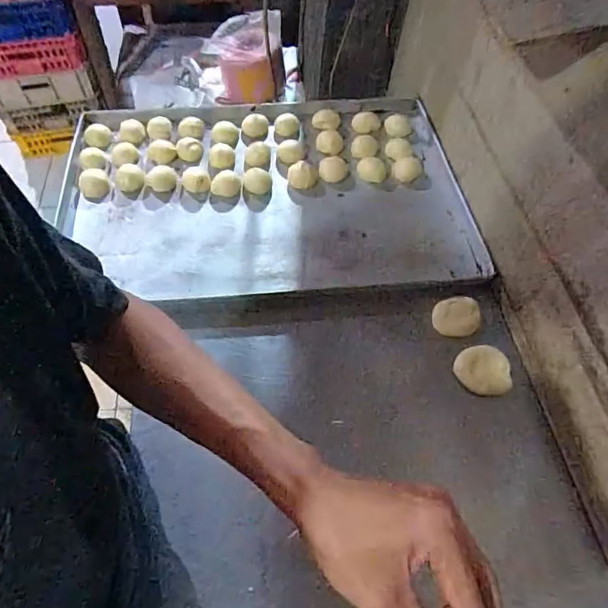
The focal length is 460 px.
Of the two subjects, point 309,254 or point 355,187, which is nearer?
point 309,254

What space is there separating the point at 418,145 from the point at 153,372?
2.517 feet

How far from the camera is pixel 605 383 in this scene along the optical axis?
583 millimetres

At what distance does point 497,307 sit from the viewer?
0.74m

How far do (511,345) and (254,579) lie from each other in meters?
0.46

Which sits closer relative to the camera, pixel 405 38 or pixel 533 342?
pixel 533 342

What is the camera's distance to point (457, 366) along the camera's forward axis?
0.72 meters

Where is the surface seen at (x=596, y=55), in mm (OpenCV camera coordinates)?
(326, -280, 516)

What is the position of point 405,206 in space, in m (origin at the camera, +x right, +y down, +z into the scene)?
(0.183, -0.183, 0.855)

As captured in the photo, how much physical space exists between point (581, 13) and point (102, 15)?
81.06 inches

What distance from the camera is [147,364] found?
0.36 m

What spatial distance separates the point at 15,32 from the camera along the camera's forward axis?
1.47m

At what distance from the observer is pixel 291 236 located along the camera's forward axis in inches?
31.60

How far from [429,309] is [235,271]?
314mm

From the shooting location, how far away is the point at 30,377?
0.951 ft

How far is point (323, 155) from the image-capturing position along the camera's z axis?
879mm

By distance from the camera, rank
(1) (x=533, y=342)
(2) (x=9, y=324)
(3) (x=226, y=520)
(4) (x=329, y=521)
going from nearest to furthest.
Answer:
(2) (x=9, y=324) < (4) (x=329, y=521) < (3) (x=226, y=520) < (1) (x=533, y=342)

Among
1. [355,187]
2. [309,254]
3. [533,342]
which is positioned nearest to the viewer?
[533,342]

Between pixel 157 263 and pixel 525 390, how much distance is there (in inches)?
22.72

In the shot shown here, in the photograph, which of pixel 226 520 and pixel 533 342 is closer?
pixel 226 520

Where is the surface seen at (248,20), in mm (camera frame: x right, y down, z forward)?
(-152, -775, 1170)

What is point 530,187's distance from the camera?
67.1cm

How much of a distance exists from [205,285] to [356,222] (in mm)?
293
